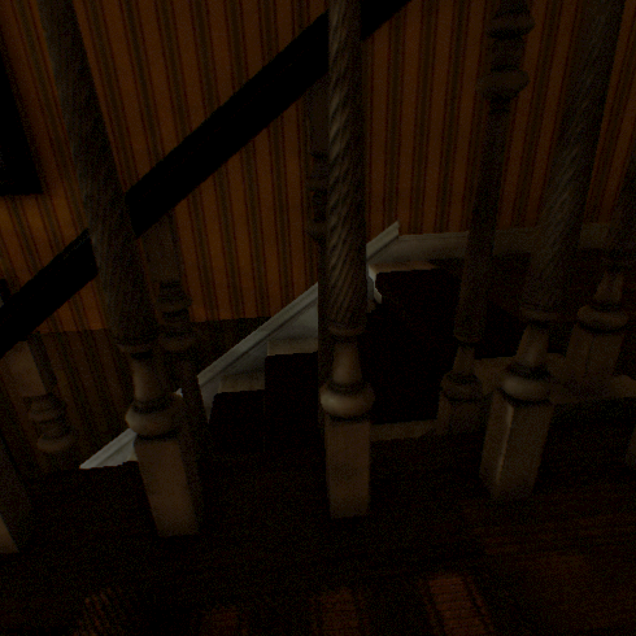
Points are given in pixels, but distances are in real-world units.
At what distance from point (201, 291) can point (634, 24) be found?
2751mm

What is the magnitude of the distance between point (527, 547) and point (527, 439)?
7.6 inches

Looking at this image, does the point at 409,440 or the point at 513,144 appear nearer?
the point at 409,440

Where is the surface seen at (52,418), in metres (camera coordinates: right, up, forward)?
(-0.62, -0.24, 0.94)

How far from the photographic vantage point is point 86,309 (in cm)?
255

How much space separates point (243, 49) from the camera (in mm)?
2181

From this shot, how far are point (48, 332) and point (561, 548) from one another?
9.31 feet

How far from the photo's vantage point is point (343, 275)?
637 mm

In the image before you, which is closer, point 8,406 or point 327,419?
point 327,419

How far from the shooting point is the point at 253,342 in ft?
8.99

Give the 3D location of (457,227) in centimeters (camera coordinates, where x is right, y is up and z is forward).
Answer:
(86, 54, 263)

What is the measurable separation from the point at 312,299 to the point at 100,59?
163 centimetres

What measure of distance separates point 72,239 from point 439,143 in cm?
216

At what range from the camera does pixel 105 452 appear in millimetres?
2923

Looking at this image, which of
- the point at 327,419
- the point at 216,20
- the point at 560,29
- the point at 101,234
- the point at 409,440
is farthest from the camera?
the point at 560,29

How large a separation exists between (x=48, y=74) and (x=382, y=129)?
1.70 m

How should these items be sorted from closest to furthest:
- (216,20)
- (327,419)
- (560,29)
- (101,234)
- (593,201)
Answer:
1. (101,234)
2. (327,419)
3. (216,20)
4. (560,29)
5. (593,201)

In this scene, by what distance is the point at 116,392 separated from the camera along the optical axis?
109 inches

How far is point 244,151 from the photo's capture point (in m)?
2.34

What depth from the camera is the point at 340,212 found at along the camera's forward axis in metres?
0.61

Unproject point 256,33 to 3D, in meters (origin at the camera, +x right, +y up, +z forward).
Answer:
(-0.31, 1.39, 2.16)

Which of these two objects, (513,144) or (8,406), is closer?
(513,144)

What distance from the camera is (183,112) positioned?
224 centimetres
